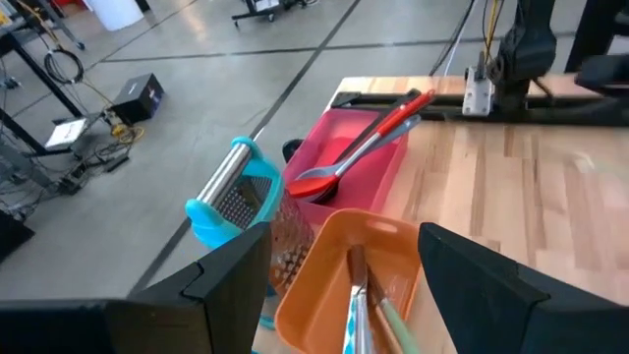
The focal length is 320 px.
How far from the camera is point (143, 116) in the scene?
295.2 centimetres

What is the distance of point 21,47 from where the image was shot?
7.945 feet

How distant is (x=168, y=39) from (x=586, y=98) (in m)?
4.987

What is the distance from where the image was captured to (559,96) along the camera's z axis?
61.5 centimetres

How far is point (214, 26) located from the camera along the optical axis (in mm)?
4375

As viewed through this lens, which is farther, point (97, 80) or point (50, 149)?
point (97, 80)

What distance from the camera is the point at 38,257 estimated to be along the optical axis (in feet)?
6.508

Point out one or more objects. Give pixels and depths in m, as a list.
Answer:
- orange bin (319, 285): 0.455 m

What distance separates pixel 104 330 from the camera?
36 mm

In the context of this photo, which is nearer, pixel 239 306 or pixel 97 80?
pixel 239 306

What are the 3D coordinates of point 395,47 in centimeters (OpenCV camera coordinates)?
(69.0, -116.7, 279.8)

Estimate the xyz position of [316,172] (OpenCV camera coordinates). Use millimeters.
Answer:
(-1, -13, 582)

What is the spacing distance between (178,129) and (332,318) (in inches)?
102.99

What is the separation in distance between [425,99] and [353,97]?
0.231m

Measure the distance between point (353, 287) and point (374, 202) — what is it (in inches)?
5.39

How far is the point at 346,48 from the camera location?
300.0 centimetres

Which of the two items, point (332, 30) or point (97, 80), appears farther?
point (97, 80)

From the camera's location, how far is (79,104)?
126.37 inches
